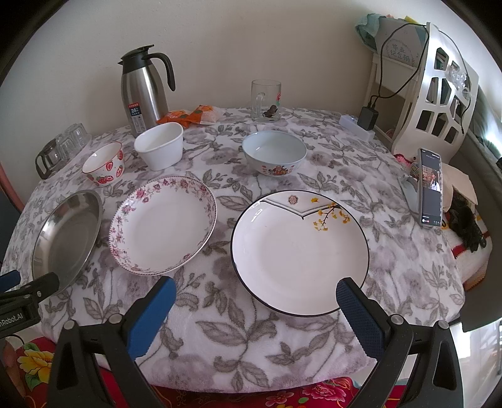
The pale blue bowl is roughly 11.2 cm across.
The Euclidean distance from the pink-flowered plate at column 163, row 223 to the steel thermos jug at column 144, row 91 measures 38.3 cm.
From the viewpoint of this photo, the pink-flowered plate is 28.0 cm away.
